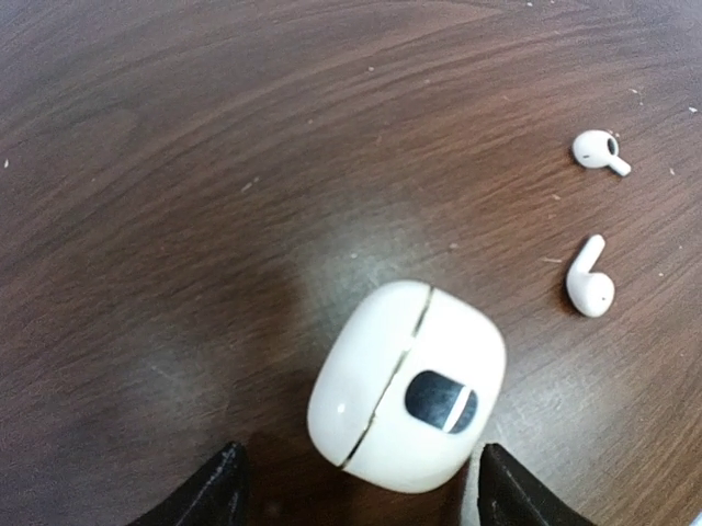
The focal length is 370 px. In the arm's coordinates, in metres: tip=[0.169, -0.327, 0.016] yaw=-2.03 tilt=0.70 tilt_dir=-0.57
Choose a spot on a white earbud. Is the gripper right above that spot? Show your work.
White earbud: at (596, 148)
Going straight down, the gripper lands at: (364, 465)
Offset right in the picture ≈ 0.089 m
Offset up in the picture ≈ 0.104 m
Picture right, in the arm's axes = (cos(yaw), sin(yaw)) = (cos(-2.03), sin(-2.03)) = (-0.443, -0.896)
Picture up, in the arm's axes = (-sin(yaw), cos(yaw)) = (0.896, -0.443)
Move = offset right × picture right + offset up × picture up = 0.089 × (-0.443, -0.896) + 0.104 × (0.896, -0.443) = (0.054, -0.126) m
Target = tip + move = (0.169, -0.327) + (0.054, -0.126) = (0.223, -0.453) m
Length of the move = √(0.054² + (-0.126)²) = 0.137 m
Lined up (within 0.02 m)? 0.137 ≥ 0.02, so no
